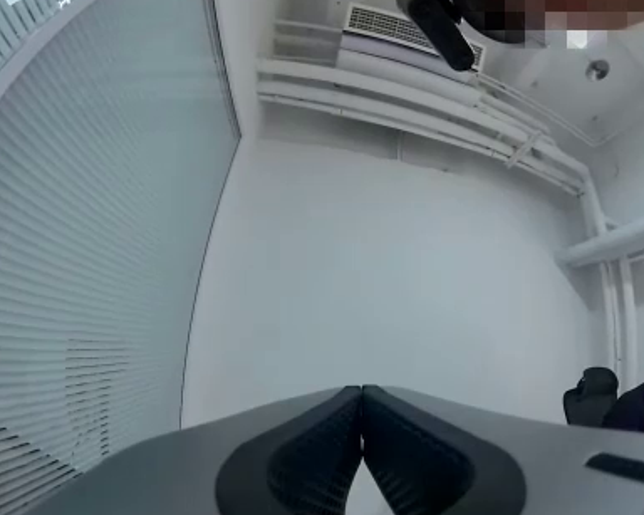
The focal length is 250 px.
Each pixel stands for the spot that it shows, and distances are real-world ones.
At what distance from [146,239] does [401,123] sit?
1.667m

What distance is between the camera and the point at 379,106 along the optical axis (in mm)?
1533

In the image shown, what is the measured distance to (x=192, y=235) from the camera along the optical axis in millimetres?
1137

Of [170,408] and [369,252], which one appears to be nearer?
[170,408]

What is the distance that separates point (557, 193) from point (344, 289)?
2.590 meters

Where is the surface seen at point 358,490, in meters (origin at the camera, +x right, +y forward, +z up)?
(0.151, 1.059, -1.266)

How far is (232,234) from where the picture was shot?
1.563 metres

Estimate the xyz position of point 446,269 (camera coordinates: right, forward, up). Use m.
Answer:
(0.852, 1.594, -0.077)

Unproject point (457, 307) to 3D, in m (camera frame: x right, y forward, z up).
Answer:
(0.890, 1.505, -0.335)

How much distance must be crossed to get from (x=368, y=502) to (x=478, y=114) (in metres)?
2.528

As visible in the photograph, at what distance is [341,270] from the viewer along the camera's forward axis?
154.1 cm

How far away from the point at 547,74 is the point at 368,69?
1649mm

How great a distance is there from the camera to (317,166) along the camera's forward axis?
1.797 meters

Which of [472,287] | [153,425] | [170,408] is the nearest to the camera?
[153,425]

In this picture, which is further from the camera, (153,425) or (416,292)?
(416,292)

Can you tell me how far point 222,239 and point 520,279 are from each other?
2.149 metres

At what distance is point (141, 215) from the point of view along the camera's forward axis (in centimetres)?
73.8

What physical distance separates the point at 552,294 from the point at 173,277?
8.602 feet

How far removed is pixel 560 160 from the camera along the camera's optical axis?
4.842 ft

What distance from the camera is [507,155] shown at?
1.624 metres

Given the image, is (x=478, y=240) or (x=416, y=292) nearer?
(x=416, y=292)

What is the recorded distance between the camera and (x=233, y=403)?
1.232 m

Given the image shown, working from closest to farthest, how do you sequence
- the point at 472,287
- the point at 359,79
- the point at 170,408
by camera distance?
the point at 170,408
the point at 359,79
the point at 472,287
